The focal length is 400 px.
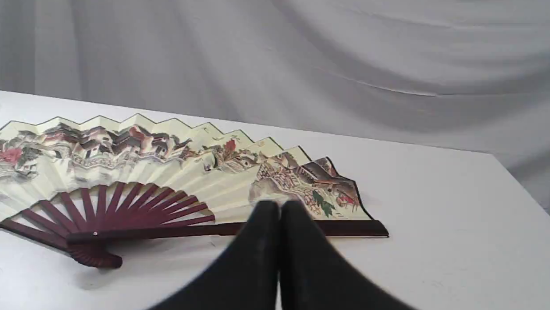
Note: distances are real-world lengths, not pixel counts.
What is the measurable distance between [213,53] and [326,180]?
0.938 metres

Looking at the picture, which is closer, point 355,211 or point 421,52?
point 355,211

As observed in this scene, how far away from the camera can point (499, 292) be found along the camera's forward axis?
0.400 meters

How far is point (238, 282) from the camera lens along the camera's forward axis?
0.238 feet

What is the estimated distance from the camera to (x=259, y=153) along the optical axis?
58.8 centimetres

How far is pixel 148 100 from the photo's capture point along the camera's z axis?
1434 millimetres

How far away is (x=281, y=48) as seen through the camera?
1.336m

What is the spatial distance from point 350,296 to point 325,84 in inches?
53.27

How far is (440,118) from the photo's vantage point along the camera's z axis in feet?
4.563

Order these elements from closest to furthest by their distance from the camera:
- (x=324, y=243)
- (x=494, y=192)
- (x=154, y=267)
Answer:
(x=324, y=243) → (x=154, y=267) → (x=494, y=192)

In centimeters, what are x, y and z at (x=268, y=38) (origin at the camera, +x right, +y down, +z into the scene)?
(-2.1, -38.8, 132.3)

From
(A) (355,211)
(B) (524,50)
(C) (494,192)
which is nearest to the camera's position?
(A) (355,211)

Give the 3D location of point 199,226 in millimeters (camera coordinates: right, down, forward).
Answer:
(-78, 73, 423)

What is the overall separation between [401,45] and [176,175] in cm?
103.0

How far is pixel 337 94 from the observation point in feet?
4.584

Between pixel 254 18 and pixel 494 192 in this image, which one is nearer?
pixel 494 192

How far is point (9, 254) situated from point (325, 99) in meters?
1.151

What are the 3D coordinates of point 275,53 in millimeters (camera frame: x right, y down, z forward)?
(3, -344, 1344)

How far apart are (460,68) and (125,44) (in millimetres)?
1114

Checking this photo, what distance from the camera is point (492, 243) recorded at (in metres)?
0.466

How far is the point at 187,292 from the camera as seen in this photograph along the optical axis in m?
0.069

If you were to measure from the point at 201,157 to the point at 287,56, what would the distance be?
2.872ft

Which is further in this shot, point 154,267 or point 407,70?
point 407,70
